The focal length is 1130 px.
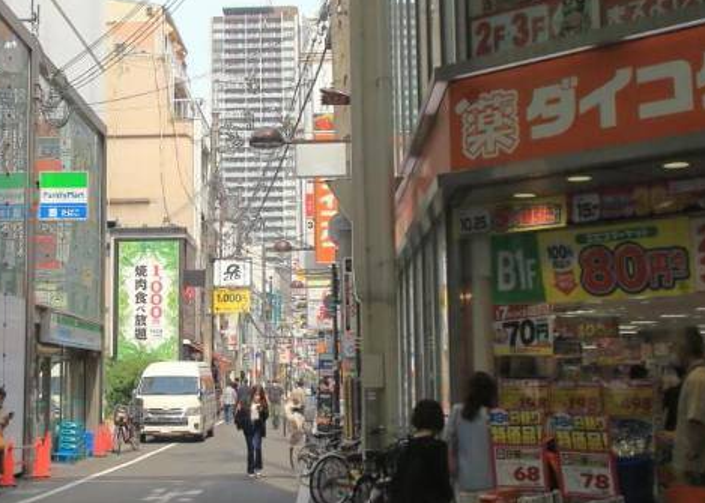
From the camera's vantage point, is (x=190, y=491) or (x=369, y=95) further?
(x=190, y=491)

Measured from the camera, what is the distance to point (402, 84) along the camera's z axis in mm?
18851

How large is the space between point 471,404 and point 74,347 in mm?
21779

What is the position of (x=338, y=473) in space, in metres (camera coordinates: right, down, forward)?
(-0.20, 3.26, 16.63)

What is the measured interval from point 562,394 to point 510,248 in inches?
67.8

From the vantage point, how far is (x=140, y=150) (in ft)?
224

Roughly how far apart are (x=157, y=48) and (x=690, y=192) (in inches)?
2444

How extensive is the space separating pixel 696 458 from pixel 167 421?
2960cm

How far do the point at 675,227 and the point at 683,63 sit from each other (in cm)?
162

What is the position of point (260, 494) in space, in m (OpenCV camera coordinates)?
(-1.56, 4.14, 19.19)

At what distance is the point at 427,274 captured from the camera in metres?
14.6

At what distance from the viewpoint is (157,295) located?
59819mm

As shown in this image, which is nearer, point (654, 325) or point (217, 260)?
point (654, 325)

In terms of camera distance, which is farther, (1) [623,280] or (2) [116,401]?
(2) [116,401]

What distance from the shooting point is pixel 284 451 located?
31.8m

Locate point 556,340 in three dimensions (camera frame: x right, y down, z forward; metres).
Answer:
(1.86, 0.81, 10.44)

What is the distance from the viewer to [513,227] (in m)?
10.6

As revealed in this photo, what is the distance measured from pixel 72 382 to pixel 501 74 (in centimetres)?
2534

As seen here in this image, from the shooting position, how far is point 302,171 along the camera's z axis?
19.5m

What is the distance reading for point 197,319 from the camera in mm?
73356

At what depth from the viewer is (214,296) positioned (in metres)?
60.9

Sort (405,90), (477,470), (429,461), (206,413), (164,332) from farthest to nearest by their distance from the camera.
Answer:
(164,332), (206,413), (405,90), (477,470), (429,461)

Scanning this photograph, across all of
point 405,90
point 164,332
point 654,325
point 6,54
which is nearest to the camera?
point 654,325
